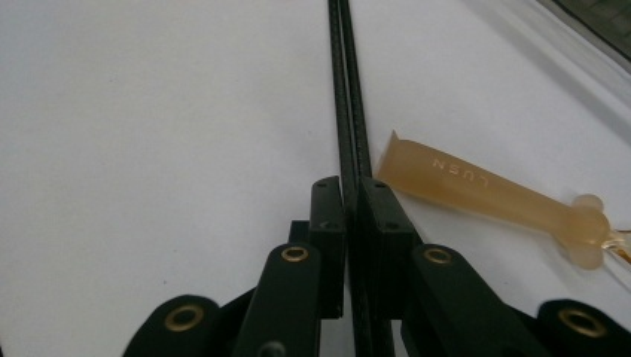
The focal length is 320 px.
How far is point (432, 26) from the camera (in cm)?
15.1
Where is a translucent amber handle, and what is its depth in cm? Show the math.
Position in the image: (421, 171)
Opposite edges: (388, 148), (606, 239)
Span in pixels = √((606 − 388)² + (239 − 148)²) = 236 px
True span ≈ 7.6 cm
Depth = focal length × true span ÷ span in pixels = 320 × 7.6 ÷ 236 = 10.3 cm
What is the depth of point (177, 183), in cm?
12.5
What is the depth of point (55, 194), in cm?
12.4
